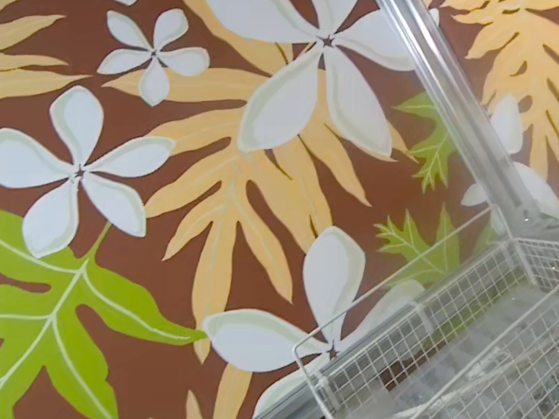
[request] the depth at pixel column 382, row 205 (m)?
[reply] That's 0.561 metres.
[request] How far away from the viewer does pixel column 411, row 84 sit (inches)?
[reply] Around 22.8 inches.
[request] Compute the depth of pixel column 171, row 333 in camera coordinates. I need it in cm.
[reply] Maybe 53.0 centimetres.
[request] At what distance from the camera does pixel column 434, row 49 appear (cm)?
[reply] Approximately 55.6 centimetres.
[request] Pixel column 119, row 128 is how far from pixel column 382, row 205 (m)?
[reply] About 0.270 metres apart.
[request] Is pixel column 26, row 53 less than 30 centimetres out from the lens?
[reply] nope
